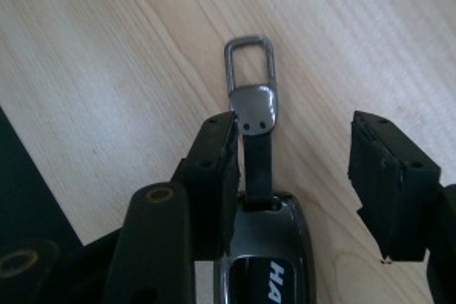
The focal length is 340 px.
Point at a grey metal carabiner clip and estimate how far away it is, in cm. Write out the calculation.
Pixel: (252, 99)
Opposite edges: (246, 37), (257, 134)
Size in pixels = sqrt((257 - 246)^2 + (134 - 37)^2) = 98 px
Real size ≈ 4.3 cm
Distance = focal length * real size / size in pixels = 340 * 4.3 / 98 = 14.9 cm
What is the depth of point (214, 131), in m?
0.091
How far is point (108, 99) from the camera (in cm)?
15.5
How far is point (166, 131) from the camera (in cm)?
15.3
